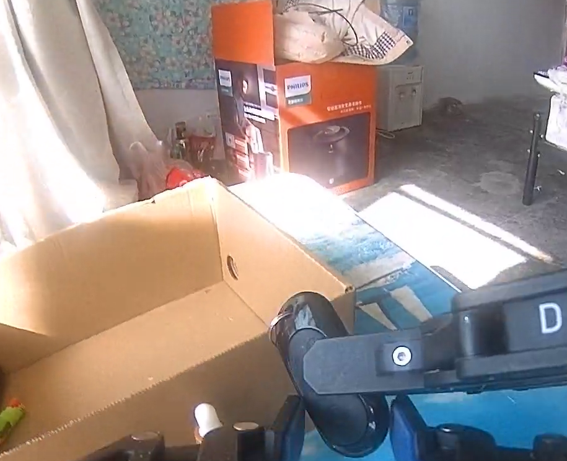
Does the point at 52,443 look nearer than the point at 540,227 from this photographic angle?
Yes

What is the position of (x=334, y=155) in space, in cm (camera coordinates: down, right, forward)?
(-27.4, 17.9, 165.6)

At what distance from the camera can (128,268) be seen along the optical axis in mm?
421

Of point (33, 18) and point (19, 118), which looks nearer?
point (33, 18)

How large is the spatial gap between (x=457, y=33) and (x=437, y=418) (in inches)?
109.80

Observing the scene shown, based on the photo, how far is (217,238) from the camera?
1.498 feet

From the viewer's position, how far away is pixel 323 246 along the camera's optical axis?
0.530m

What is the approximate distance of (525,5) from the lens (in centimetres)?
272.1

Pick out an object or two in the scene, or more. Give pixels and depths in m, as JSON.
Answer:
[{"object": "box", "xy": [95, 322], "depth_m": 0.419}, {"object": "green lighter", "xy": [0, 426], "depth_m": 0.308}, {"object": "fob", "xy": [351, 422], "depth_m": 0.138}]

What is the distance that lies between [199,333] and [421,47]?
2521mm

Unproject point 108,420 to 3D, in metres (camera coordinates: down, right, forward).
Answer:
(0.091, -0.090, 0.206)

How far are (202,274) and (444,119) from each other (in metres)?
2.447

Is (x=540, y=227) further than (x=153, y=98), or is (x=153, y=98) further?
(x=153, y=98)

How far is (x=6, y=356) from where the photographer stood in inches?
14.73

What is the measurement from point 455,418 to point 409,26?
2260 mm

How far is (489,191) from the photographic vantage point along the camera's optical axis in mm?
1725

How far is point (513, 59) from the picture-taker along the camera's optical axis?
2.874 m

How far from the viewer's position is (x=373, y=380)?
0.108 m
